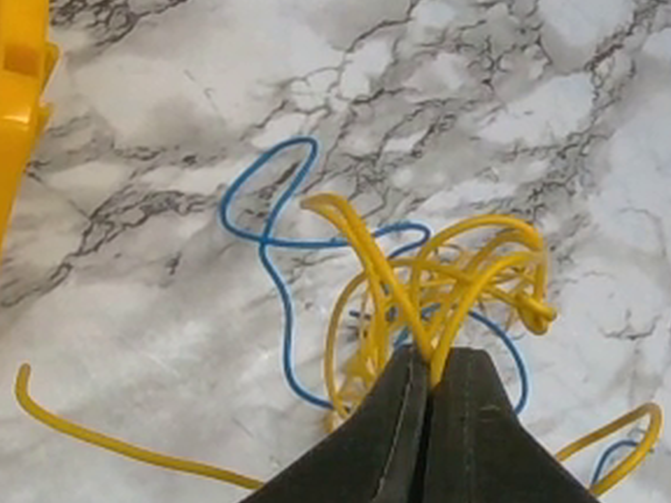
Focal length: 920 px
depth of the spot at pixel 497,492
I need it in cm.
8.5 cm
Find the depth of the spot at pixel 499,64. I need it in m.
0.378 m
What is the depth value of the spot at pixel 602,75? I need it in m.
0.405 m
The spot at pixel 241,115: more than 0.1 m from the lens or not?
yes
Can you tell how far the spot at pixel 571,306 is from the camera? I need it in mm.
348 mm
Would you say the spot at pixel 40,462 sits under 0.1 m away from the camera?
no
